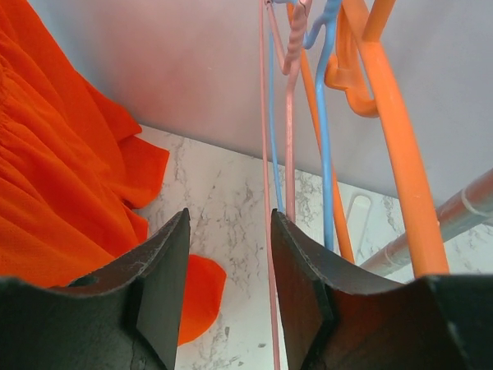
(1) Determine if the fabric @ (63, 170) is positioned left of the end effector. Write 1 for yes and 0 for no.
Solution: 1
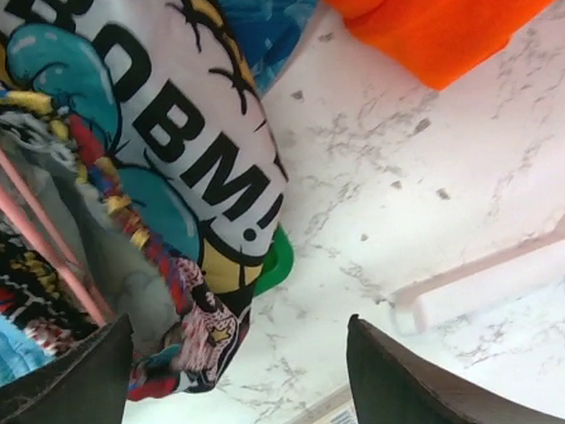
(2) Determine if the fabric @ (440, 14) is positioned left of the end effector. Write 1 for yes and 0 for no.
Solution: 0
